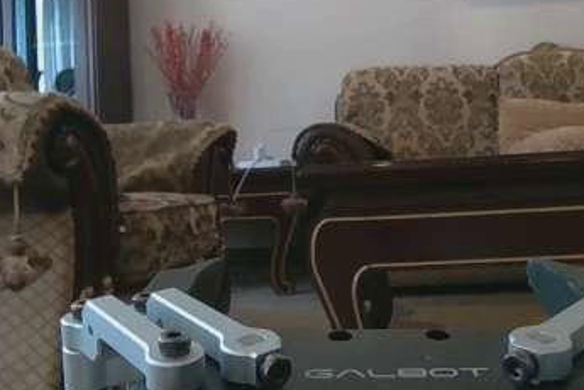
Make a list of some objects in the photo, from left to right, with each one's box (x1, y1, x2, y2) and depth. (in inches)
- glass vase: [168, 93, 198, 120]; 134.9 in
- wooden side table: [223, 163, 295, 293]; 105.4 in

